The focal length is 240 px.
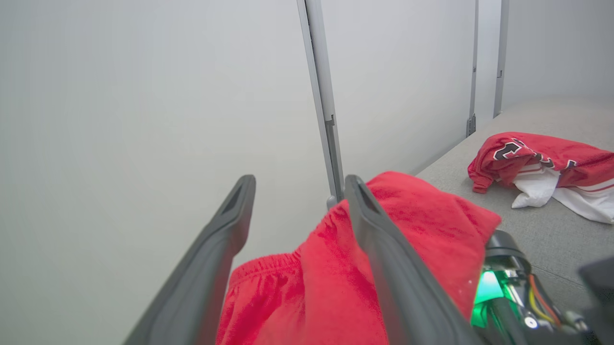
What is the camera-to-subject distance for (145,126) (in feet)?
1.44

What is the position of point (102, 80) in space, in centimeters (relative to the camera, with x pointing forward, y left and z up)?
(38.6, 34.9, 14.4)

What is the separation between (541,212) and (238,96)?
623mm

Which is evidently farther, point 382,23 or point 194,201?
point 382,23

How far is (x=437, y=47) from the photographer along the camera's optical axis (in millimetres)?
1015

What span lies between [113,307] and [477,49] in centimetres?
174.8

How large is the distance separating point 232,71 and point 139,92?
18.8 centimetres

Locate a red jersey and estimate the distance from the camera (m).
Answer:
(541, 158), 0.369 m

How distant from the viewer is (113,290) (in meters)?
0.46

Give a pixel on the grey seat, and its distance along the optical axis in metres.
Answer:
(541, 234), 0.348 metres

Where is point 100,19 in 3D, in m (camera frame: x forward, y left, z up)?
(0.365, 0.340, 0.238)

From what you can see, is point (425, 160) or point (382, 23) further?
point (425, 160)

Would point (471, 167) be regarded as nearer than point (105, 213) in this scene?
No

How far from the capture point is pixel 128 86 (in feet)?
1.35

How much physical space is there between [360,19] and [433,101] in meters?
0.59

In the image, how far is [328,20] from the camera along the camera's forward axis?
642 millimetres

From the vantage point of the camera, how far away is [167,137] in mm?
467

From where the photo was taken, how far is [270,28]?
54.9 cm

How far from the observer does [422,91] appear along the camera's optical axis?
3.343 feet
